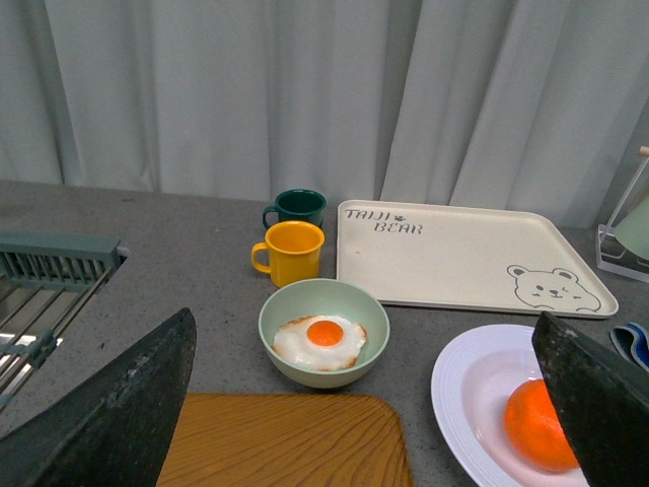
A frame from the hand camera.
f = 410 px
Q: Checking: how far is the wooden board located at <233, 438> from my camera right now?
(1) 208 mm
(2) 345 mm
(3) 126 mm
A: (2)
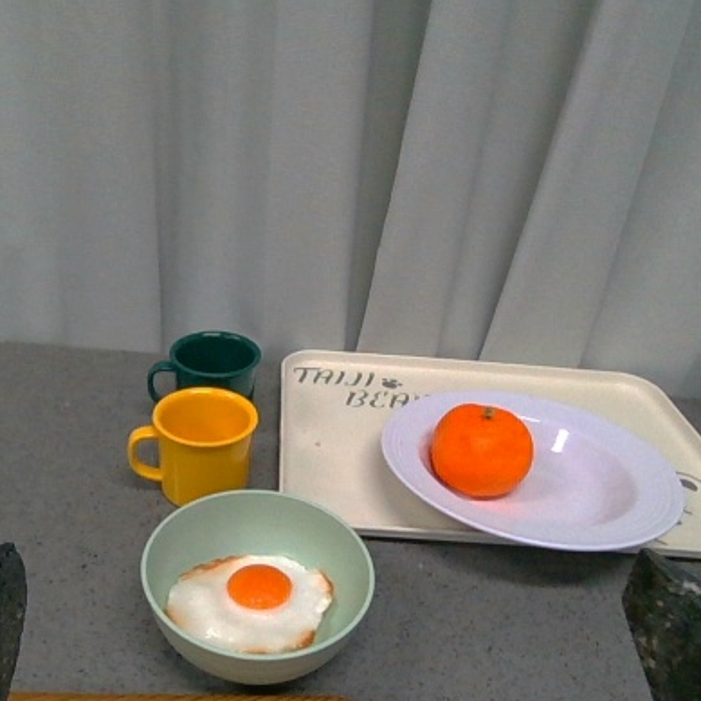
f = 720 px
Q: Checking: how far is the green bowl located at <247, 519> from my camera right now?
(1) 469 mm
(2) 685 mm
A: (1)
